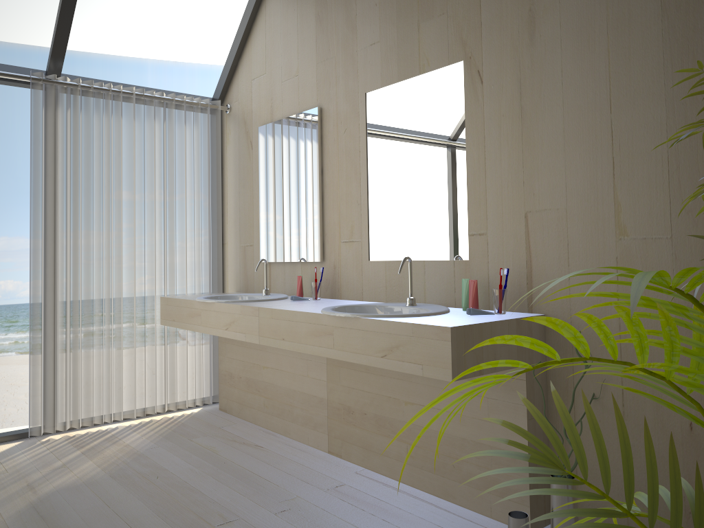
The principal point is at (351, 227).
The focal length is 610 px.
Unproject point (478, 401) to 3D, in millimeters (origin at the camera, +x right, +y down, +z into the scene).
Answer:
(494, 677, 2372)

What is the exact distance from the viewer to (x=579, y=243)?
2197 mm

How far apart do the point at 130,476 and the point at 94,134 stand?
6.63 ft

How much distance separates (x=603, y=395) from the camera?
212cm

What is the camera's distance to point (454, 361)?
1.97m

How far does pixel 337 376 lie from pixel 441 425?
2.31ft

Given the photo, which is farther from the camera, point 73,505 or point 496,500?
point 73,505

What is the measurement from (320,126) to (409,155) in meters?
0.74

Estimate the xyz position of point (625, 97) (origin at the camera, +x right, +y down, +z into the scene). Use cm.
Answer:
(93, -44, 207)

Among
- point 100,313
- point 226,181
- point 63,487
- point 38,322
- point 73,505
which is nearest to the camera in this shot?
point 73,505

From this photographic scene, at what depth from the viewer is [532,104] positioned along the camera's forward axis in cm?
236

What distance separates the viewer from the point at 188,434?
11.5 ft

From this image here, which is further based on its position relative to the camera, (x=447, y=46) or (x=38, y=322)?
(x=38, y=322)

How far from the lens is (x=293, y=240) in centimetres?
359

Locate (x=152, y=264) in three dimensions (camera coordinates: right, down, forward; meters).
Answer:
(-1.28, 0.24, 3.89)

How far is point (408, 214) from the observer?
113 inches

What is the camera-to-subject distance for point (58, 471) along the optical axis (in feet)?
9.62

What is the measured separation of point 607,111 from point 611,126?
6 centimetres

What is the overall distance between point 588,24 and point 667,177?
0.63 m

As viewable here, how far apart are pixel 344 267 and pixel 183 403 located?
5.22 feet

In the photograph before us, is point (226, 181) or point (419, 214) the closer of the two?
point (419, 214)

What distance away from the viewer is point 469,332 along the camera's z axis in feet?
6.63

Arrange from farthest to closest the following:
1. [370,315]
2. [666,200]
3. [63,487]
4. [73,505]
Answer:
[63,487]
[73,505]
[370,315]
[666,200]
